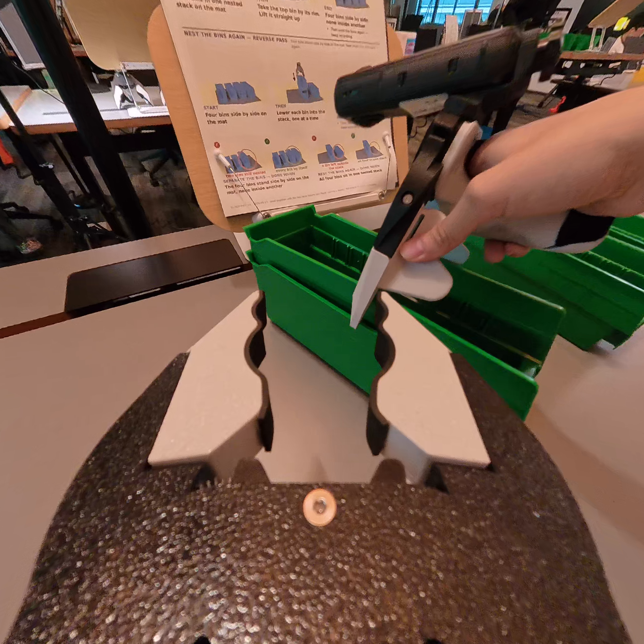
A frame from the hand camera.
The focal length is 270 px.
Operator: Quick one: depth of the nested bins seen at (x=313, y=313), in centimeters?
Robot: I'd say 27.2 cm.
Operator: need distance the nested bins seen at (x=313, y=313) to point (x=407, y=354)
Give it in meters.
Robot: I'd say 0.184 m.
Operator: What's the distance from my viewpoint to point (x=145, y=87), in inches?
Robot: I'd say 50.3 in.
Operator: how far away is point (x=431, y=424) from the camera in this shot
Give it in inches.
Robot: Roughly 2.7 in.
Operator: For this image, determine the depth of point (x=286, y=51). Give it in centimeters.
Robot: The depth is 33.3 cm.
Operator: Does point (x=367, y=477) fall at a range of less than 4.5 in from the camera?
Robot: Nope
